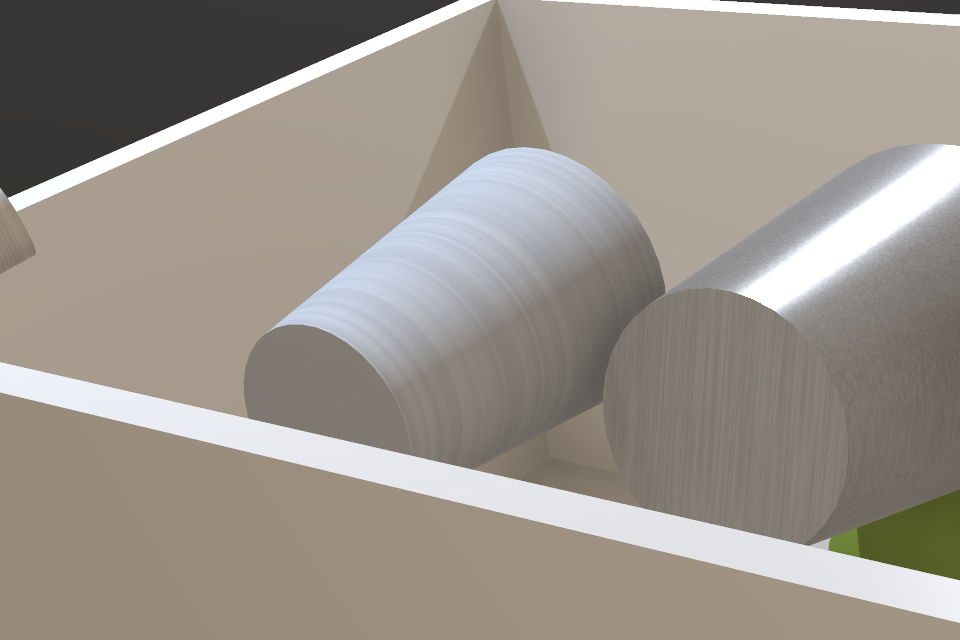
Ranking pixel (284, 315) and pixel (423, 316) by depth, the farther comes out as pixel (284, 315).
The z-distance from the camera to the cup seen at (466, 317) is 43.6 cm.
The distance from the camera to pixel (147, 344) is 56.7 cm.
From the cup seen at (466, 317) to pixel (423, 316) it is 1.0 cm.
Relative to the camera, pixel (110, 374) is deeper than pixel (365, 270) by 11.4 cm.
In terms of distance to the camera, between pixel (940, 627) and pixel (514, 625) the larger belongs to pixel (514, 625).
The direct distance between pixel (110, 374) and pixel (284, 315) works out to 7.0 cm.
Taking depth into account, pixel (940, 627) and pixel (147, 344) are 31.3 cm apart.
